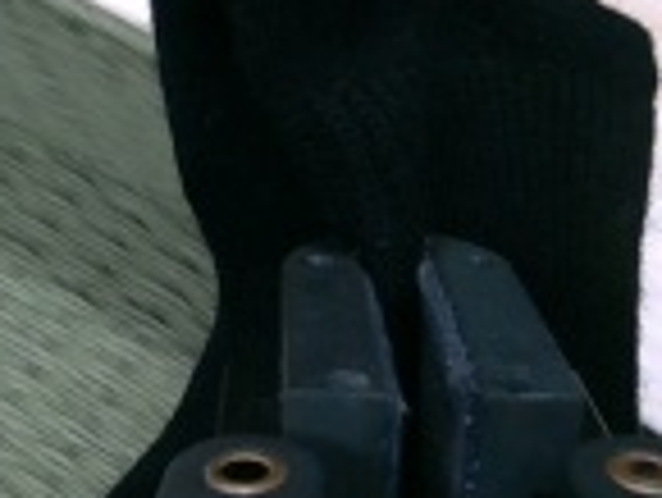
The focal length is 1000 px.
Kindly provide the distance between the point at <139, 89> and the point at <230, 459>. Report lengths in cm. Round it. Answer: 20
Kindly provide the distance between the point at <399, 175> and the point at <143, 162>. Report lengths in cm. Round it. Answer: 22
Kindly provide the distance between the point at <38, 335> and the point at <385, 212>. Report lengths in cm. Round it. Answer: 25
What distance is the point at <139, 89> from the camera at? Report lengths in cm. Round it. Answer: 26
